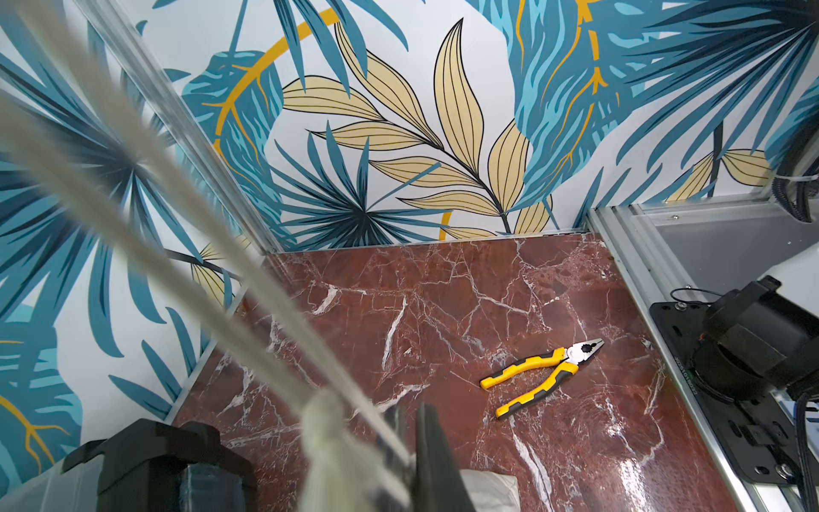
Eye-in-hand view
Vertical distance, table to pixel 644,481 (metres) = 0.00
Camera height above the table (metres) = 0.41
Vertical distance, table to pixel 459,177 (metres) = 0.10
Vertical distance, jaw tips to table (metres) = 0.31
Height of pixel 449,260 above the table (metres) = 0.00
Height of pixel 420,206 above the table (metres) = 0.05
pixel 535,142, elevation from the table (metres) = 0.15
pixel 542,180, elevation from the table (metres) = 0.08
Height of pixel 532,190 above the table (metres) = 0.06
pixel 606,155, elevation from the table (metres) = 0.11
